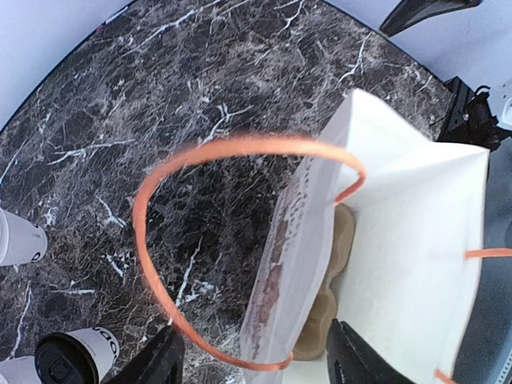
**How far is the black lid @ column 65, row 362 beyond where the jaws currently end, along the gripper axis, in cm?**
5.6 centimeters

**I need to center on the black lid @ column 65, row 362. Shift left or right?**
left

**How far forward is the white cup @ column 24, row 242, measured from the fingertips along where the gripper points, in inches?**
6.8 inches

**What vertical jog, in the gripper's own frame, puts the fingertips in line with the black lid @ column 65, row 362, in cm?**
down 16.6 centimeters

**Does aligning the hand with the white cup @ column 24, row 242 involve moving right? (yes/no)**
no

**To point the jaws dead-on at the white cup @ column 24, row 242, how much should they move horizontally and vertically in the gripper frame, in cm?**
left 31.6 centimeters and down 9.2 centimeters

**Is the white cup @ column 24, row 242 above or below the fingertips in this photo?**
above

